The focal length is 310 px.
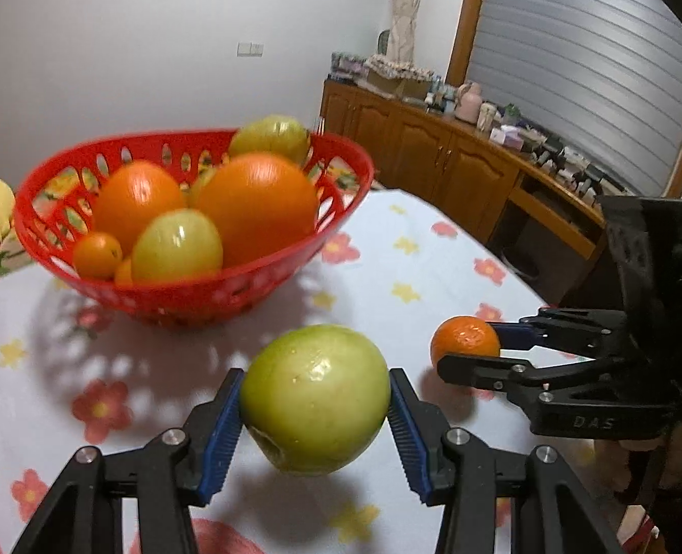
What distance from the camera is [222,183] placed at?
0.174m

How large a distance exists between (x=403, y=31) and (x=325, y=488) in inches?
90.10

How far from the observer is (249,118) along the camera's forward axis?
188.0cm

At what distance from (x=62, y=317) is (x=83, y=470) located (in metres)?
0.195

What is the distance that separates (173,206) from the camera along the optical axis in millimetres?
190

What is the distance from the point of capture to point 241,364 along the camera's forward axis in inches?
7.30

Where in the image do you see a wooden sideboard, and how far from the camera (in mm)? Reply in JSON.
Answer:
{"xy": [448, 160], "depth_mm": 1400}

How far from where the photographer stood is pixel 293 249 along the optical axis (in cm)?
13.0

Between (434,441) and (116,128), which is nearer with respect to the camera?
(434,441)

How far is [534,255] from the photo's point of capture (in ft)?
4.763

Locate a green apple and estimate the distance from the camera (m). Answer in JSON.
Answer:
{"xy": [316, 405], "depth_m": 0.083}

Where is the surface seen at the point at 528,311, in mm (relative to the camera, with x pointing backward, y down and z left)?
(-291, 34, -201)

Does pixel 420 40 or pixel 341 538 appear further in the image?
pixel 420 40

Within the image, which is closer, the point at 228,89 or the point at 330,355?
the point at 330,355

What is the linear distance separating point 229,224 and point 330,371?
0.115 meters

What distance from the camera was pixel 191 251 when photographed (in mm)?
139

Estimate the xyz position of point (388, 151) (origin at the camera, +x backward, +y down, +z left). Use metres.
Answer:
(-1.708, -0.726, -0.283)

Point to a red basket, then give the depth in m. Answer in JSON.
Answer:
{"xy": [177, 292], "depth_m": 0.112}

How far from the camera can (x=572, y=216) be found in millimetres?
1022

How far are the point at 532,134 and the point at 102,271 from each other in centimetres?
181.0
